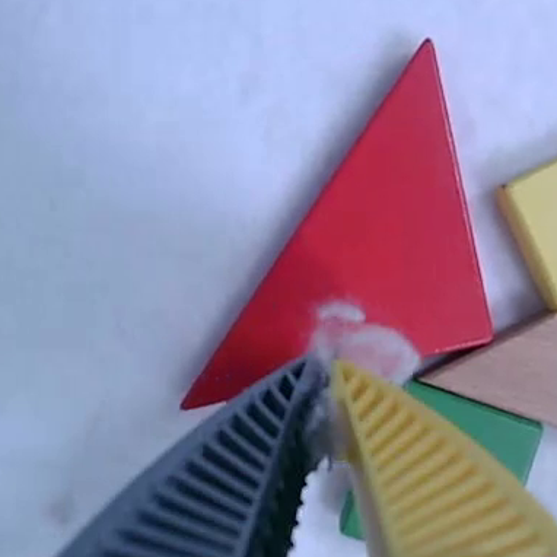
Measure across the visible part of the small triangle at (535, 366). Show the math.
Actual span ~ 2.3 cm
Edges: (519, 414), (554, 312)
Apparent span = sqrt((554 - 519)**2 + (414 - 312)**2) = 108 px
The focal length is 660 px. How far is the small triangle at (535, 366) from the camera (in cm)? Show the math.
Distance from the camera = focal length * actual span / apparent span = 660 * 2.3 / 108 = 14.1 cm
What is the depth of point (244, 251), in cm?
14.6
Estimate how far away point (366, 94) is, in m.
0.149
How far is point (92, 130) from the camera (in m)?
0.144
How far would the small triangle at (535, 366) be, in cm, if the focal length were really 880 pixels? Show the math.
Distance from the camera = focal length * actual span / apparent span = 880 * 2.3 / 108 = 18.7 cm
